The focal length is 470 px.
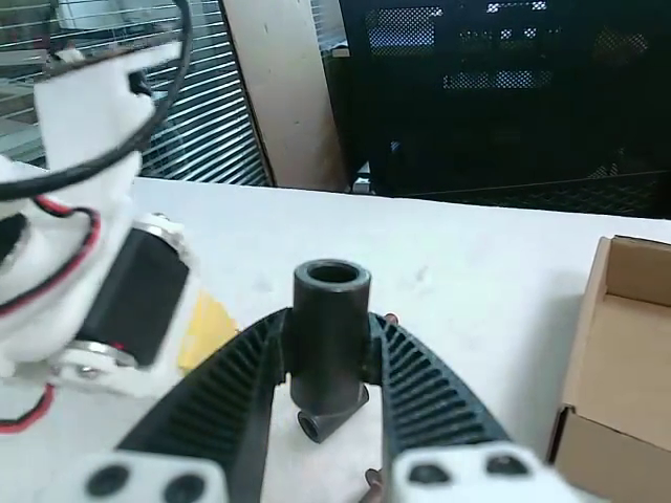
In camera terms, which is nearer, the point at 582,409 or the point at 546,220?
the point at 582,409

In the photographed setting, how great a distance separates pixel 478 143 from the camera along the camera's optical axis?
30.12 inches

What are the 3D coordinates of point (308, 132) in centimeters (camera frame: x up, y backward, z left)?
(36.8, -145.5, 11.1)

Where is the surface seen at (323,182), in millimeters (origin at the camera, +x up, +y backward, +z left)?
(234, -1594, 72)

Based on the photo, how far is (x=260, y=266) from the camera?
1.219 ft

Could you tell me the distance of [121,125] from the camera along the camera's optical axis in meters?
0.142

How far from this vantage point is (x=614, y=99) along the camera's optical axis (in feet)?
2.273

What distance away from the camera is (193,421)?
87 mm

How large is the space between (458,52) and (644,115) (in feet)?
0.954

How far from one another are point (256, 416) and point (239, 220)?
14.40 inches

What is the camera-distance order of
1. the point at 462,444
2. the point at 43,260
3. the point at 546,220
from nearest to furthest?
the point at 462,444 → the point at 43,260 → the point at 546,220

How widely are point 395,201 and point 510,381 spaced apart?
24.0 cm

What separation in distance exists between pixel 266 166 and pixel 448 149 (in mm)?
678

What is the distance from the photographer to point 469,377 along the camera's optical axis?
0.256m

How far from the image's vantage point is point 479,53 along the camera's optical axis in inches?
27.22

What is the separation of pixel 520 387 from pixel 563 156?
0.608 meters

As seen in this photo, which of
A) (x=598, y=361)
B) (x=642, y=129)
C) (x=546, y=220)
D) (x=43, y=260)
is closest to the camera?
(x=43, y=260)

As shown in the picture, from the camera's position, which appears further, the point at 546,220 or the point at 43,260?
the point at 546,220

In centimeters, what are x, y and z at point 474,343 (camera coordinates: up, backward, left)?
(-5.4, -28.0, -7.6)

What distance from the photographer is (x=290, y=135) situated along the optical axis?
4.522 ft

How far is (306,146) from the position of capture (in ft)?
4.800

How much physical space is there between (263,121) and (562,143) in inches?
30.49

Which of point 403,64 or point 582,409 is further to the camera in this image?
point 403,64
